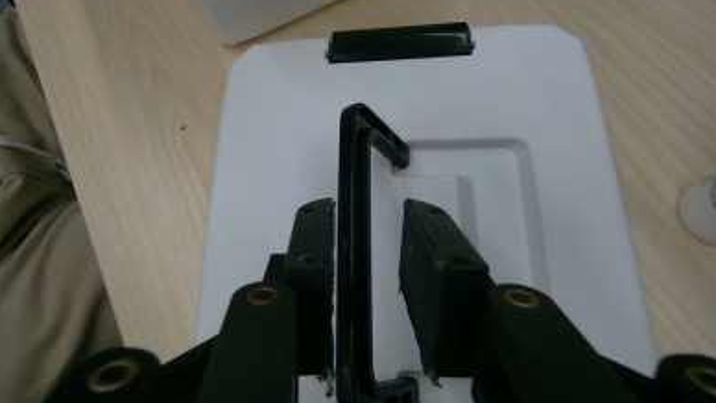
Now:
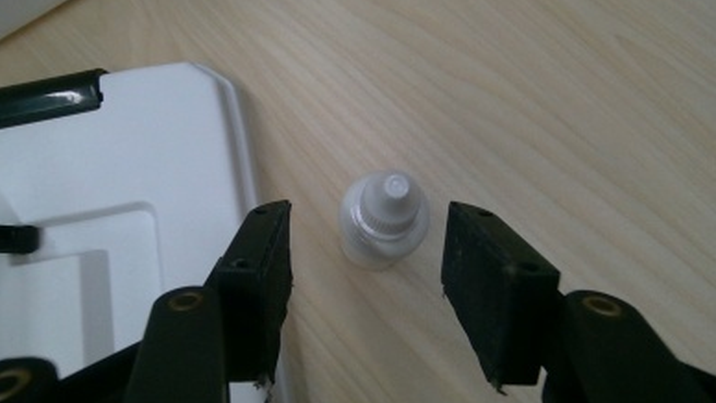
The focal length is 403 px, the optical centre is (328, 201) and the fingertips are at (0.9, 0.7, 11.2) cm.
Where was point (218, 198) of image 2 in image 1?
[592, 146]
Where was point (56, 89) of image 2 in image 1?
[431, 34]
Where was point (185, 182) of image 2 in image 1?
[557, 127]
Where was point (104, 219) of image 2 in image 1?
[468, 150]
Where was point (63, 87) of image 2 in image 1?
[438, 33]
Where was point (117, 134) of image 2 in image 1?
[488, 78]
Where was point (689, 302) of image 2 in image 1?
out of view
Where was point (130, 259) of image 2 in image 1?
[493, 189]
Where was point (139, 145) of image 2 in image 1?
[510, 90]
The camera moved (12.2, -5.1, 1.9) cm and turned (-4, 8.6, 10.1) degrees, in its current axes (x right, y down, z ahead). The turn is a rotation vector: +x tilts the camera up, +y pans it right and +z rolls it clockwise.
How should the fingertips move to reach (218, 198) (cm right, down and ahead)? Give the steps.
Match in image 1: (592, 146)
Lens distortion: small
With the camera's turn undone = (592, 146) rotated by (4, -8.6, -10.1) degrees = (501, 85)
Parallax in x = 501 - 218 = 283 px
Pixels from centre = 501 - 328 = 173 px
Depth = (focal length * move right - pixels from centre * move ahead) / parallax = (403 * 12.2 - 173 * 1.9) / 283 = (4916.6 - 328.7) / 283 = 4587.9 / 283 = 16.2 cm
Right of the camera = (x - centre x) * depth / focal length = (218 - 328) * 16.2 / 403 = -4.4 cm
Down from the camera = (y - centre y) * depth / focal length = (198 - 201) * 16.2 / 403 = -0.1 cm
From the fingertips = (right, down, depth) - fingertips = (-4.4, -0.1, 16.2) - (0.9, 0.7, 11.2) = (-5.3, -0.8, 5.0) cm
If I closed now, would that point be between the fingertips? no
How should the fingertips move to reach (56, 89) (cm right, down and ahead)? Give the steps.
Match in image 1: (431, 34)
Lens distortion: small
With the camera's turn undone = (431, 34) rotated by (4, -8.6, -10.1) degrees = (338, -6)
Parallax in x = 338 - 56 = 282 px
Pixels from centre = 338 - 328 = 10 px
Depth = (focal length * move right - pixels from centre * move ahead) / parallax = (403 * 12.2 - 10 * 1.9) / 282 = (4916.6 - 19) / 282 = 4897.6 / 282 = 17.4 cm
Right of the camera ≈ -11.9 cm
Down from the camera ≈ -4.9 cm
From the fingertips = (right, down, depth) - fingertips = (-11.9, -4.9, 17.4) - (0.9, 0.7, 11.2) = (-12.8, -5.6, 6.2) cm
If I closed now, would that point be between the fingertips? no
